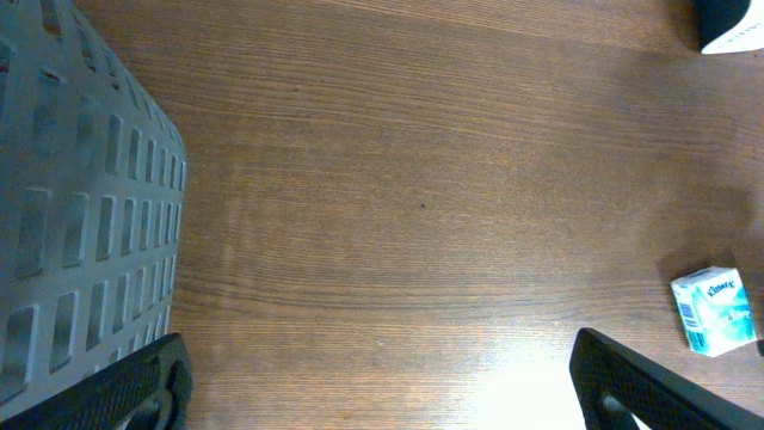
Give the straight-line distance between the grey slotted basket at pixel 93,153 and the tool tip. 0.136 m
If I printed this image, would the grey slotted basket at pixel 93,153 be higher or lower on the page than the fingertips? higher
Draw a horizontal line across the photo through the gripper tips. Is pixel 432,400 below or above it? below
